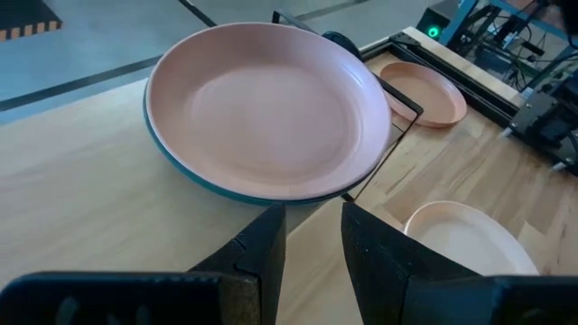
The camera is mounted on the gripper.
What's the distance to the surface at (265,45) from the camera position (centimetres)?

About 28.8 centimetres from the camera.

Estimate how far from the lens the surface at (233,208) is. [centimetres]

21.2 centimetres, roughly.

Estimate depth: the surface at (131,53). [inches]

The surface at (131,53) sits about 73.3 inches away.

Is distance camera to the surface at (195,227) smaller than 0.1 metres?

No

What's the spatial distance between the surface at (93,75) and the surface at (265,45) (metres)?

About 1.833 metres, straight-line.

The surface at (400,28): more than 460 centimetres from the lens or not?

No

